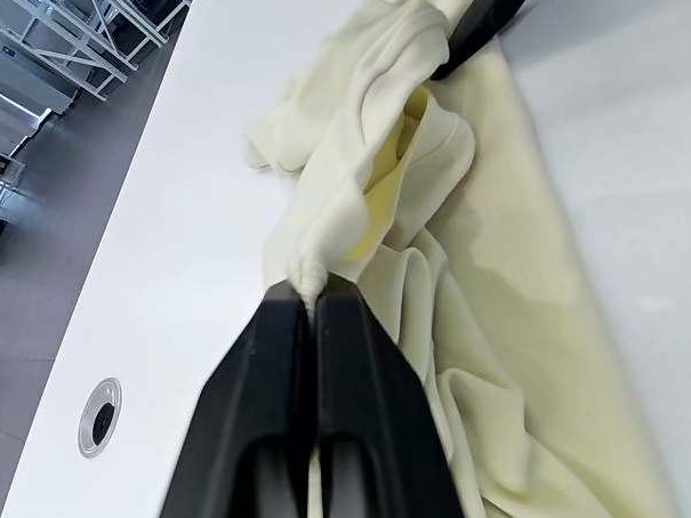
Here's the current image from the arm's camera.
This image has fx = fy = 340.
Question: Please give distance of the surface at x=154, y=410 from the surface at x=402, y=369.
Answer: 26.8 cm.

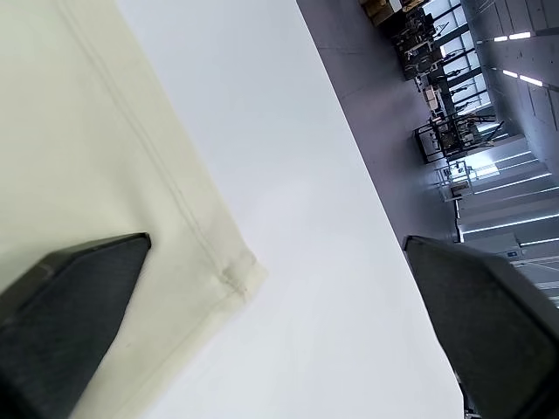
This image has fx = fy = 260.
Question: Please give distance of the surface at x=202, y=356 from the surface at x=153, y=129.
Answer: 9.2 cm.

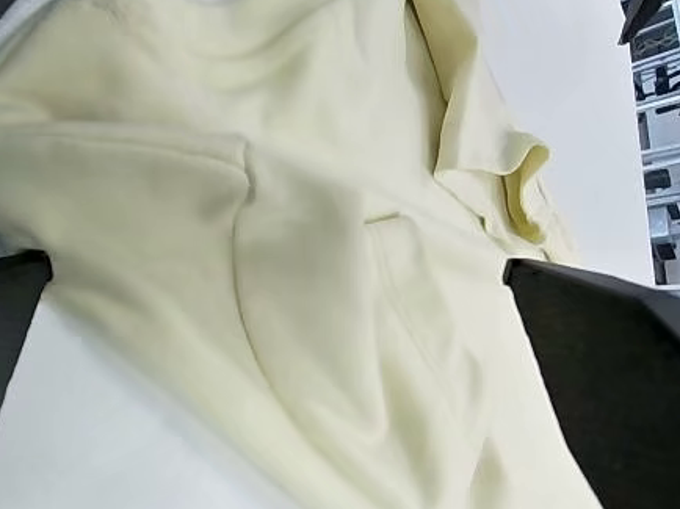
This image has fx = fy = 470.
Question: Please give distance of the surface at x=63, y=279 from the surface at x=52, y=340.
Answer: 1.3 cm.

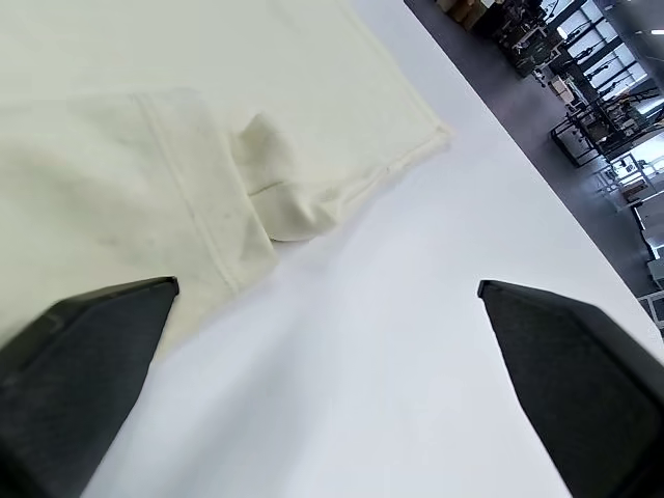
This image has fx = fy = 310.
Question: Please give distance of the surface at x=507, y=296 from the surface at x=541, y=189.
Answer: 43.1 cm.

